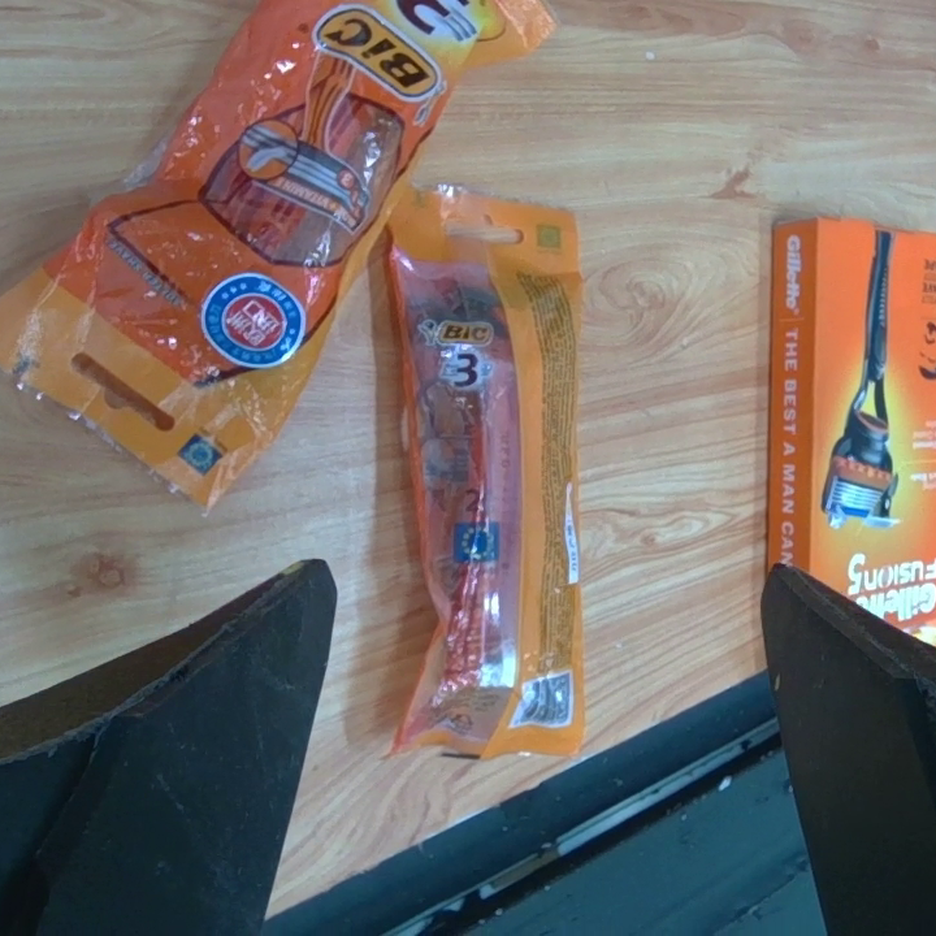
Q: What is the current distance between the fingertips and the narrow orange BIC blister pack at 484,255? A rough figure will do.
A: 15 centimeters
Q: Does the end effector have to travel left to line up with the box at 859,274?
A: nope
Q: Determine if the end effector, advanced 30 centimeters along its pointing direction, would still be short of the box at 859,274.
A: nope
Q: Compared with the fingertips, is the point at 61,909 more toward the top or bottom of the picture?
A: bottom
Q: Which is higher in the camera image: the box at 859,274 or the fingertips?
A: the box at 859,274
